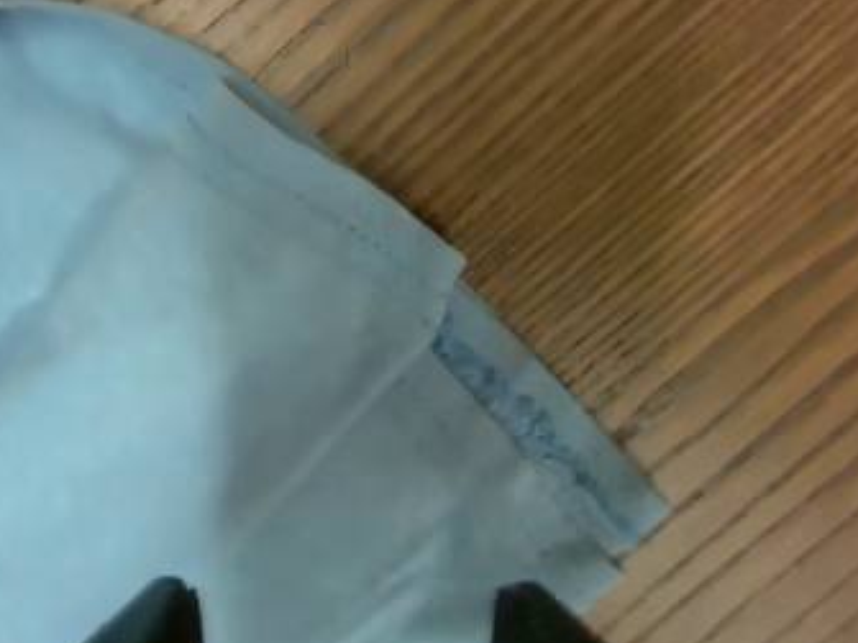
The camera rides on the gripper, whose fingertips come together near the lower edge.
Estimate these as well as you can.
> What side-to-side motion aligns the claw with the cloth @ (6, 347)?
7.1 centimeters left.
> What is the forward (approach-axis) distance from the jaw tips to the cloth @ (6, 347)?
8.4 centimeters.
